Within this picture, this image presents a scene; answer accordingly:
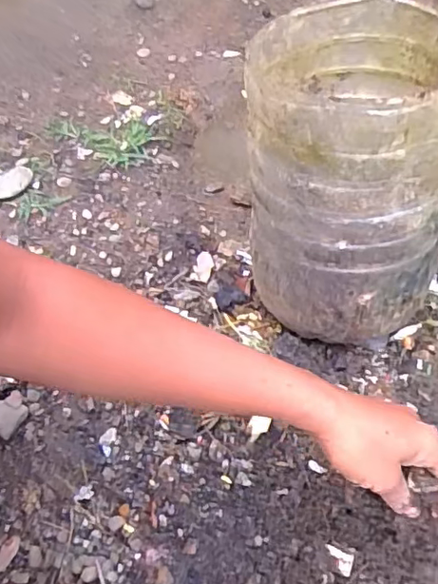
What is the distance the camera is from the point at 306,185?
463 millimetres

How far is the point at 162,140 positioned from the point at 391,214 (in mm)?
451

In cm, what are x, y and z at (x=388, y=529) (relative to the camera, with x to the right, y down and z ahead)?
(14.4, 20.3, 47.4)

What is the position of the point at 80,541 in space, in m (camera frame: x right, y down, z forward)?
(-0.125, 0.224, 0.483)

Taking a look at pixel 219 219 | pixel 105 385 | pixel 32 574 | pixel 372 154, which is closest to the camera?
pixel 105 385

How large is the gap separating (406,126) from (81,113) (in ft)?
1.99

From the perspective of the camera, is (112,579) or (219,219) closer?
(112,579)

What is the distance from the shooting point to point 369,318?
55.7 cm

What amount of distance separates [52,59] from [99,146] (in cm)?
27.6

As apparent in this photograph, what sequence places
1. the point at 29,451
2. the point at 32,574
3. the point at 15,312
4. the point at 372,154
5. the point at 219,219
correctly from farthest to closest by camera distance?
the point at 219,219
the point at 29,451
the point at 32,574
the point at 372,154
the point at 15,312

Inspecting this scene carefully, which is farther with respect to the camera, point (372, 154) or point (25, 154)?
point (25, 154)

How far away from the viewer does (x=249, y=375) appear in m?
0.35

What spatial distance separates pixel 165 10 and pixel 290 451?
86.9 centimetres

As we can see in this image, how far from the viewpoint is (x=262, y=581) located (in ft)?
1.50

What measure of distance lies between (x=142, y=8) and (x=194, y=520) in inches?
36.86

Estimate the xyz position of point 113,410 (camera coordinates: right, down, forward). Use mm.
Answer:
(-109, 122, 562)

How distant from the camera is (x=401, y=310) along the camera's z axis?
0.56 meters

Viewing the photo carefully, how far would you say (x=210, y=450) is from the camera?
1.778 ft

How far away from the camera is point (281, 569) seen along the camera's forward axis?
1.486ft

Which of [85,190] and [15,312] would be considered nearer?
[15,312]

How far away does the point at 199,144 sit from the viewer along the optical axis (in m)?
0.87

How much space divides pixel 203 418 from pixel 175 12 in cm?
81.6

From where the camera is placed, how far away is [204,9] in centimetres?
106.4
